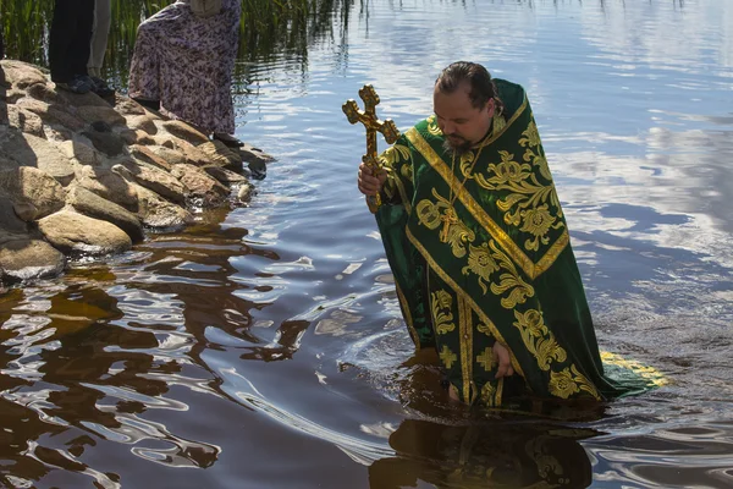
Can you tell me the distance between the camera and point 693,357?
5.39 metres

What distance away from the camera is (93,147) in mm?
8039

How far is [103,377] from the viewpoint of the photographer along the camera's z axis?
4.83 metres

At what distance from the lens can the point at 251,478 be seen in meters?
3.98

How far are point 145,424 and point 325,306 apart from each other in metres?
1.84

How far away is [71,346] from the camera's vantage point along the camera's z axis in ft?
16.9

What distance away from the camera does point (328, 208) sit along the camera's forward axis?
8.21 metres

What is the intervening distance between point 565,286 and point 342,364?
126cm

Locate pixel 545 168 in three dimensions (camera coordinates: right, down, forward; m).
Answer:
(0.69, -0.29, 4.41)

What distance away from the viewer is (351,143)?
408 inches

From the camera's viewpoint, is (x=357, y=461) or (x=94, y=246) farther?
(x=94, y=246)

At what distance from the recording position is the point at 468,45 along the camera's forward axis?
16.7 meters

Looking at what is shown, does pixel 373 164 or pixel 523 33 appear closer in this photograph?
pixel 373 164

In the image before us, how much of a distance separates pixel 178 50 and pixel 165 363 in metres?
4.86

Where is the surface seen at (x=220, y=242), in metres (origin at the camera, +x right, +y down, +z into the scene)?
(-0.91, -0.01, 7.17)

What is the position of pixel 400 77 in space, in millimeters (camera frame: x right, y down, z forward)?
(411, -2042, 14016)

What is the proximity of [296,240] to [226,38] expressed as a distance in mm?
2791

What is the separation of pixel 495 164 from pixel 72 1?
4.93m

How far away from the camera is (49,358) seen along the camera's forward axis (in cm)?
499

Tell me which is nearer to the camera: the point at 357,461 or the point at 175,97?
the point at 357,461

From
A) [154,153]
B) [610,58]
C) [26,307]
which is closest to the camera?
[26,307]

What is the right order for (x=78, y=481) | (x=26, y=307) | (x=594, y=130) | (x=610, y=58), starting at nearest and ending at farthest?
(x=78, y=481), (x=26, y=307), (x=594, y=130), (x=610, y=58)

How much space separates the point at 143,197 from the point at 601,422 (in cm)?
407
